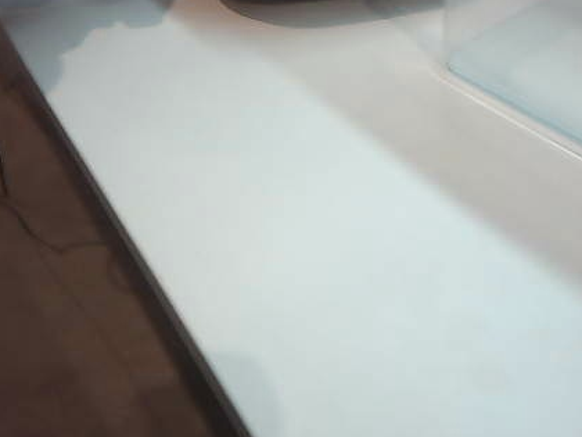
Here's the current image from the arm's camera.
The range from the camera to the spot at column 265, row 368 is 20 centimeters.
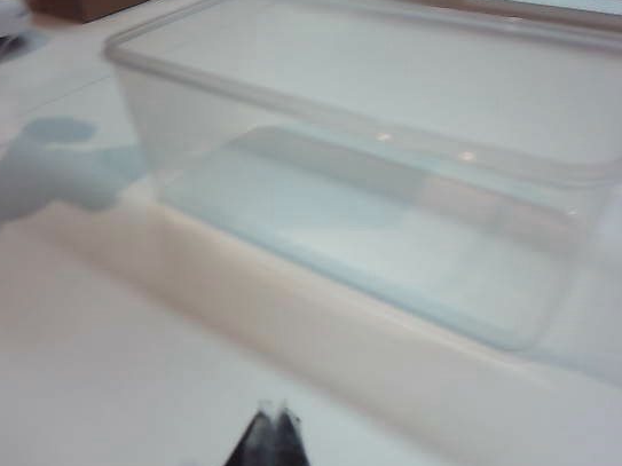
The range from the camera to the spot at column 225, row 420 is 23 centimeters.
